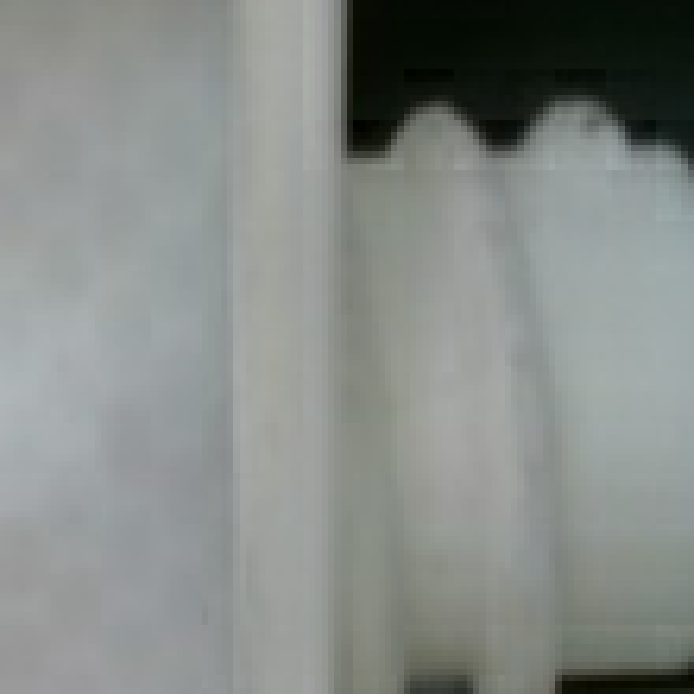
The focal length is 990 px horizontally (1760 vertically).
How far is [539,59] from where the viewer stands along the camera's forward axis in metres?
0.097

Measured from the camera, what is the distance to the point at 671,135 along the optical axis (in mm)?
100

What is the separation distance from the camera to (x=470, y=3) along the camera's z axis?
0.310 feet

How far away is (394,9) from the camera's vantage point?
9.4 cm

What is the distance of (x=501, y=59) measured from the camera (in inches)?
3.78

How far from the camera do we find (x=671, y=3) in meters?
0.097

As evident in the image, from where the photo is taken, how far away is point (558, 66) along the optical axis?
0.318 ft
